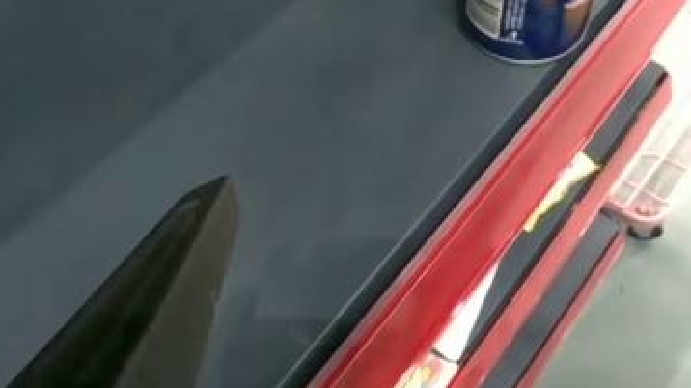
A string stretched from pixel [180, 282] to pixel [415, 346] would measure 7 inches.
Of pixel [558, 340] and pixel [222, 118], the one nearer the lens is pixel [222, 118].
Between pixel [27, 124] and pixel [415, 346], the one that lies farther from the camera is pixel [27, 124].
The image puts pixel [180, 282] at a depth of 4 inches.
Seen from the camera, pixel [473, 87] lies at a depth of 12 inches.
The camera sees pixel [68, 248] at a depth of 11 inches.
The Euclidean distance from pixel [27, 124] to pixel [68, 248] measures 3 inches.
